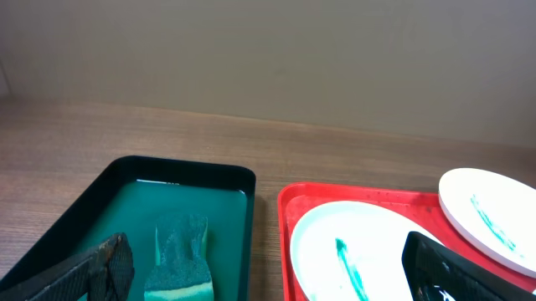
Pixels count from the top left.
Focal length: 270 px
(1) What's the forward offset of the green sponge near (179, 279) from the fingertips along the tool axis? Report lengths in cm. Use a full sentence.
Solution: Measured along the approach axis, the fingertips are short of the green sponge near (179, 279) by 8.5 cm.
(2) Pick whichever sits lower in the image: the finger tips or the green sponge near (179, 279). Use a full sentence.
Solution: The green sponge near (179, 279) is lower in the image.
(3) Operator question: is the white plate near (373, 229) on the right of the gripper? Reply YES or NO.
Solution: YES
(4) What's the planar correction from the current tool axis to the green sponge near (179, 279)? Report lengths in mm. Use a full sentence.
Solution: The alignment correction needed for the green sponge near (179, 279) in gripper coordinates is 74 mm left and 125 mm down.
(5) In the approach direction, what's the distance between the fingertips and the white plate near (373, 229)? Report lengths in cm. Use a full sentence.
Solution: Looking down the gripper's axis, the fingertips are behind the white plate near (373, 229) by 19.2 cm.
